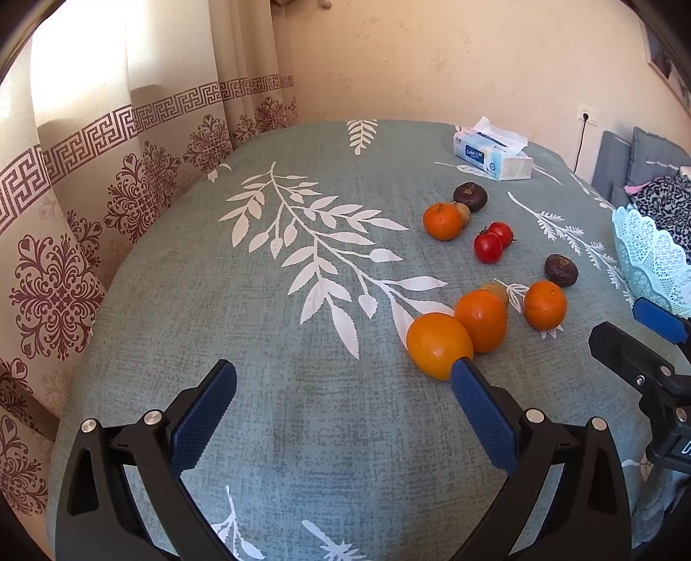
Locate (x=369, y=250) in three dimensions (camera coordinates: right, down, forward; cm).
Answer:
(2.5, -3.2, 24.2)

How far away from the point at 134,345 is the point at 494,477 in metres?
0.265

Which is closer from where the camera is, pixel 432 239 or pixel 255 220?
pixel 432 239

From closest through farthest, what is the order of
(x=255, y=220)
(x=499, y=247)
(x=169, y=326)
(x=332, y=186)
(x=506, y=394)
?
1. (x=506, y=394)
2. (x=169, y=326)
3. (x=499, y=247)
4. (x=255, y=220)
5. (x=332, y=186)

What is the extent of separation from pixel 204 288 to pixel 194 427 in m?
0.165

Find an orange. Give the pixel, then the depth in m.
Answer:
[439,345], 0.139 m

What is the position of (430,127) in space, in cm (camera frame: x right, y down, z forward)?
(18.8, -33.7, 47.5)

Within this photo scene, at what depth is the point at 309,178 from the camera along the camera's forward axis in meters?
0.352

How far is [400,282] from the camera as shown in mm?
212

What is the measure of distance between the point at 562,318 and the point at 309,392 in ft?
0.629

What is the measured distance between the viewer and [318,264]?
0.760ft

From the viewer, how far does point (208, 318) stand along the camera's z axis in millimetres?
189

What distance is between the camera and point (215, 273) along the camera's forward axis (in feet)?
0.735

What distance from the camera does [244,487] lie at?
10.6 centimetres

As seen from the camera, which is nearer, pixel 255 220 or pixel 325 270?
pixel 325 270

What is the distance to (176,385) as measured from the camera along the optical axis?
0.480 ft

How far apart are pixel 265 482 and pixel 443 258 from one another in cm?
22.2

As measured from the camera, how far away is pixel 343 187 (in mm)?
326
